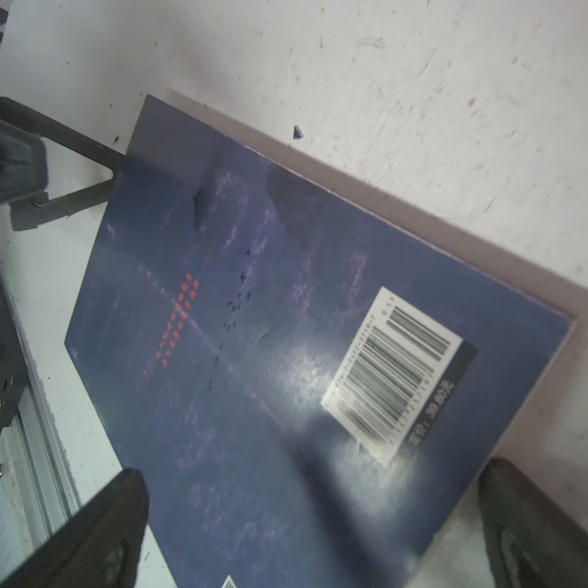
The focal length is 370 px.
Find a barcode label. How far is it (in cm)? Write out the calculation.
Pixel: (402, 349)
Endpoints: (351, 433), (423, 312)
Size in the image = sqrt((423 - 351)^2 + (433 - 312)^2) = 141 px
Actual size: about 3.8 cm
Depth = focal length * actual size / size in the image = 370 * 3.8 / 141 = 10.0 cm
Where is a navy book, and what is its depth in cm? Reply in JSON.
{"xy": [310, 370], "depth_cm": 11.8}
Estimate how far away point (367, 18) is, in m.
0.130
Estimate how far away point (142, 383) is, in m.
0.173
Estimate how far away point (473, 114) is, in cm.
10.5
